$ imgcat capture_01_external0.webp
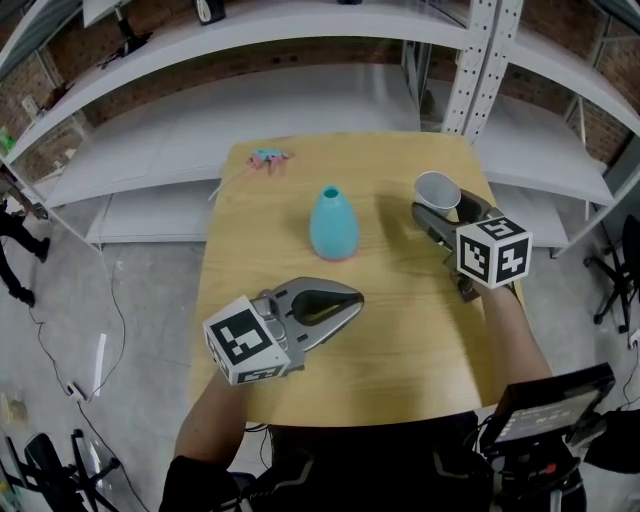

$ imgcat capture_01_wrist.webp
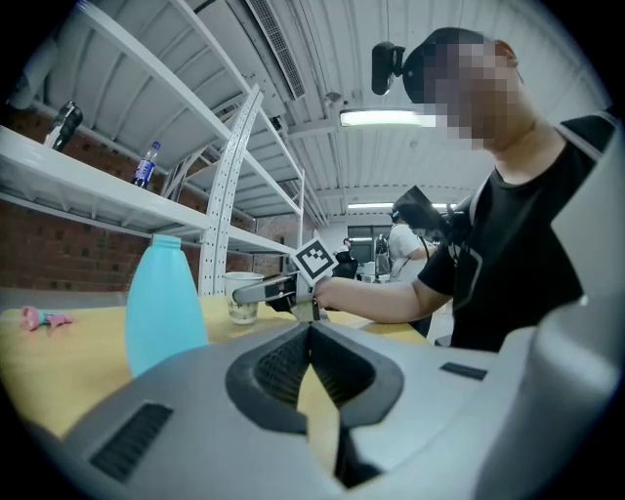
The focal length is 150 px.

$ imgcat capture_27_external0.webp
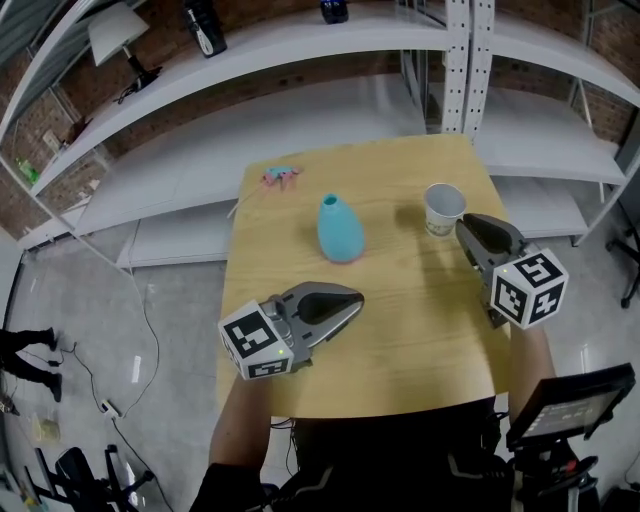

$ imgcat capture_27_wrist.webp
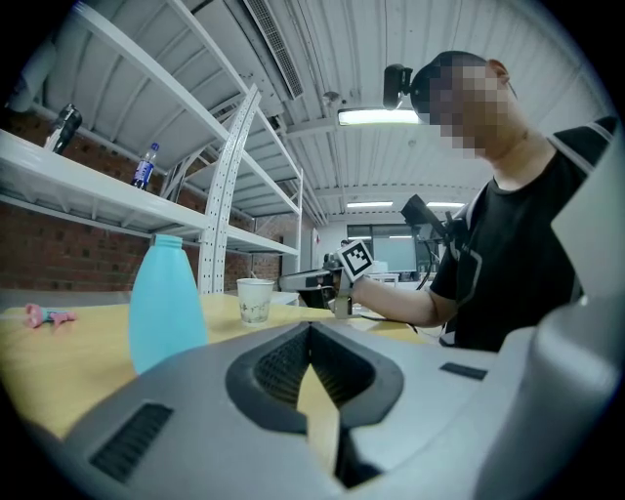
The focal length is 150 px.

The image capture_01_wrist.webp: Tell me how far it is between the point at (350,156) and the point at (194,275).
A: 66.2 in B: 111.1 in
B

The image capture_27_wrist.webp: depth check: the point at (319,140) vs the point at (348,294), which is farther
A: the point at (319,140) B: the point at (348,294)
A

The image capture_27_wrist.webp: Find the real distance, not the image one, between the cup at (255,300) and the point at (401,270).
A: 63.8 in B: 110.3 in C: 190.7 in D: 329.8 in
C

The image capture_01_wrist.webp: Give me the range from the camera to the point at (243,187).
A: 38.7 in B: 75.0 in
A

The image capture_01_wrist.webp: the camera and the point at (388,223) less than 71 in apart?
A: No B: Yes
A

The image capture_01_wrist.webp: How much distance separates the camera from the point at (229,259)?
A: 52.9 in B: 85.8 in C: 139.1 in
A

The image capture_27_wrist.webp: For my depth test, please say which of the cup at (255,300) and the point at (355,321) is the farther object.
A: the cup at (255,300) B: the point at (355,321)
B

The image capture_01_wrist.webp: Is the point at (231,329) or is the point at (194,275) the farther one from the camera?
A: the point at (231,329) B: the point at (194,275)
B

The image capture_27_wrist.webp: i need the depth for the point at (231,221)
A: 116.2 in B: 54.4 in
B

